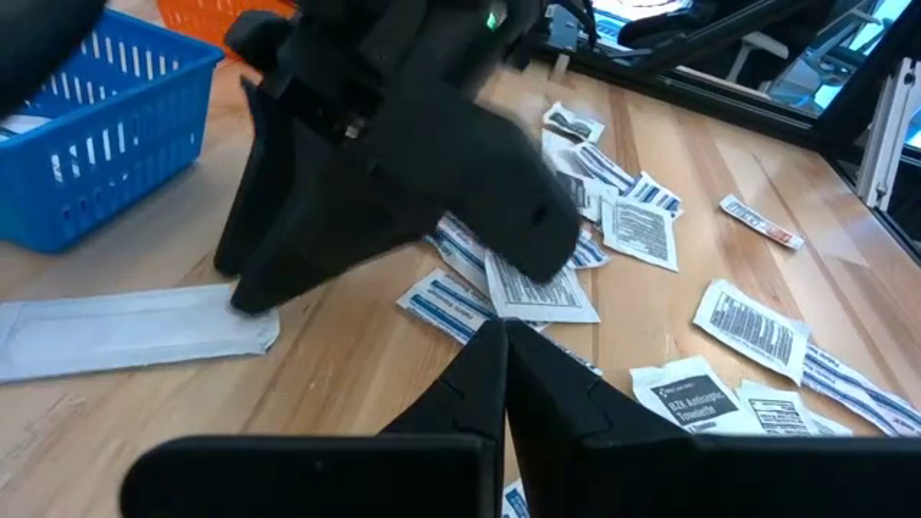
### Using screen coordinates where y increases downward, is the dy needed to move a cursor from the blue-striped packet at column 648, row 192 to the plain white packet at column 164, row 325 negative or positive?
Positive

### Would the blue-striped packet at column 648, row 192 need a longer hook than the plain white packet at column 164, row 325 to pull it in to the camera?
Yes

### To push the blue-striped packet at column 648, row 192 closer to the plain white packet at column 164, row 325, which way in the camera image should the gripper shove it, right or left?
Left

### Should the camera pan left to bring the plain white packet at column 164, row 325 to the centre of the shot?
Yes

### If the photo is cropped starting at the lower edge, would the plain white packet at column 164, row 325 be removed before the blue-striped packet at column 648, row 192?
Yes

### Moving the plain white packet at column 164, row 325 and the blue-striped packet at column 648, row 192 only sideways so that one eclipses the other as seen from the camera, which gets eclipsed, the plain white packet at column 164, row 325 or the blue-striped packet at column 648, row 192?
The blue-striped packet

